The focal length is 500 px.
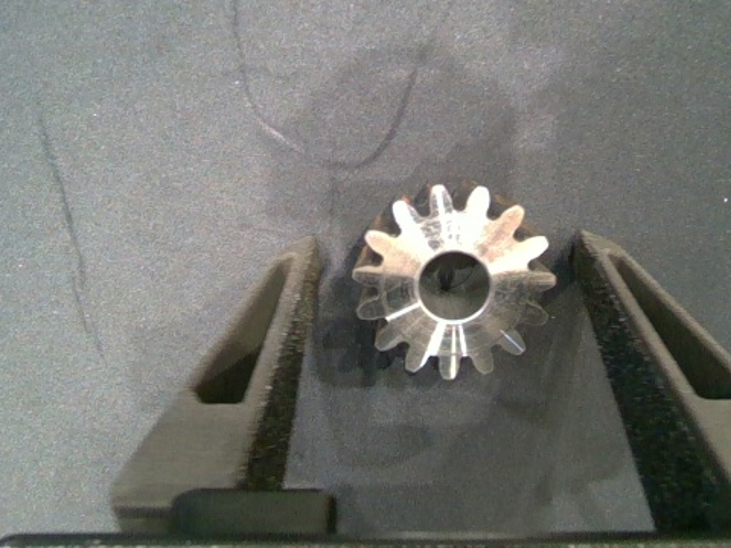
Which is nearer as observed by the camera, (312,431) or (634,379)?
(634,379)

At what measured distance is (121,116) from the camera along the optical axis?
0.12m

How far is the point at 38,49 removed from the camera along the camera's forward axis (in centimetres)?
12.2

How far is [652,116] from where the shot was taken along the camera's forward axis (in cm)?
11.2

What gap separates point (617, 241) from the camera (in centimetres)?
11.9

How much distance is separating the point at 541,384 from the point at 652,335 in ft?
0.17

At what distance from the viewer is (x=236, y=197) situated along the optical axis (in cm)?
12.6

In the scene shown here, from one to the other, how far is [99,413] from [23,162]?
0.230ft

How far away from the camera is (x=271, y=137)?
121mm

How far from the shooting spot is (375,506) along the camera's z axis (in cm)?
14.4

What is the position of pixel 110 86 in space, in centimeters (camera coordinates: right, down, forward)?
(-6.1, -4.5, 12.2)

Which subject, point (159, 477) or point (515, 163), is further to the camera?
point (515, 163)

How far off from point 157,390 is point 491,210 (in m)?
0.10

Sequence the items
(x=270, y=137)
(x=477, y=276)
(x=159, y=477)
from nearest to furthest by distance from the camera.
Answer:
(x=159, y=477) < (x=477, y=276) < (x=270, y=137)

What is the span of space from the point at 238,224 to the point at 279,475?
0.217 feet

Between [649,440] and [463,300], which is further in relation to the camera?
[463,300]

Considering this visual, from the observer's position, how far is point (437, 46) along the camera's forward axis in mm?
113

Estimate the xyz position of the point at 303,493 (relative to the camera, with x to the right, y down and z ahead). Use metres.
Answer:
(-0.008, 0.027, 0.062)

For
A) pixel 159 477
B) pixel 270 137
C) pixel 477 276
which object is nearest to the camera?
pixel 159 477

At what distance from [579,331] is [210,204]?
100 mm

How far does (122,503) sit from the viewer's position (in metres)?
0.07

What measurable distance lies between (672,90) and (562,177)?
0.103 feet

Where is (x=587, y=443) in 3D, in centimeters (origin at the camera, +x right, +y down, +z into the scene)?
(6.2, 4.8, 13.4)
